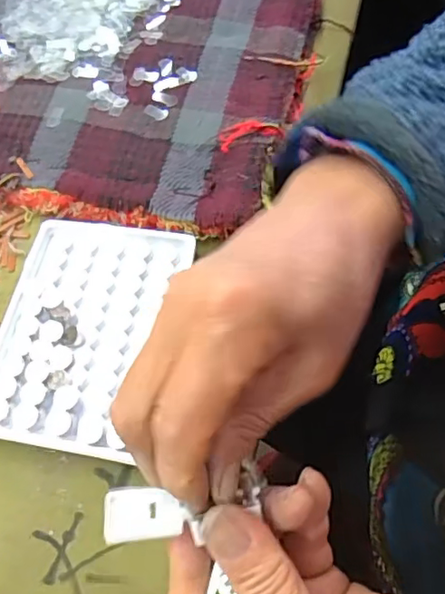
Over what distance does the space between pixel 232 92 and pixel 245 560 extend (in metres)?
0.29

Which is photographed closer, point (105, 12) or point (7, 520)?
point (7, 520)

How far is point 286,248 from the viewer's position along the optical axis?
7.81 inches

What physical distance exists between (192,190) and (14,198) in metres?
0.11

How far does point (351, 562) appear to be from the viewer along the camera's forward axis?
40.9cm

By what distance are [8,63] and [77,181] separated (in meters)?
0.13

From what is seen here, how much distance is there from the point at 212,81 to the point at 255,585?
0.31m

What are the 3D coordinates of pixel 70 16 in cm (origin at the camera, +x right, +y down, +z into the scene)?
(-11.6, -21.4, 41.0)

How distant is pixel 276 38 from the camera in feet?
1.33

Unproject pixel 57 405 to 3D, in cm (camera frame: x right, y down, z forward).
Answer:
(-8.0, 5.2, 27.0)

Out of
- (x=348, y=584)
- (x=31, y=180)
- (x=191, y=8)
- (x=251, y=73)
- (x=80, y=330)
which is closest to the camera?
(x=348, y=584)

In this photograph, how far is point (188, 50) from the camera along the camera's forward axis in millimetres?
402

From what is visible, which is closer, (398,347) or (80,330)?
(80,330)

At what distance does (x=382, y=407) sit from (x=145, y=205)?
0.675ft

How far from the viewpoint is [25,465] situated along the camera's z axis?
273 mm

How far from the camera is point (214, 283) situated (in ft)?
0.58

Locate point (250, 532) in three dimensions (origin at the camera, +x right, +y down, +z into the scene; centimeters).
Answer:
(0.9, 7.8, 19.5)

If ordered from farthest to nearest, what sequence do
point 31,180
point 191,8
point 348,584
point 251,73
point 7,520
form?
point 191,8 > point 251,73 > point 31,180 > point 7,520 > point 348,584

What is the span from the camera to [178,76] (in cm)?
38.7

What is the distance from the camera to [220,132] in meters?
0.35

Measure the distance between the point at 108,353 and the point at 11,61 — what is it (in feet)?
0.82

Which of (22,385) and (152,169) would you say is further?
(152,169)

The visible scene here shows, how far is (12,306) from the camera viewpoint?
0.30 m
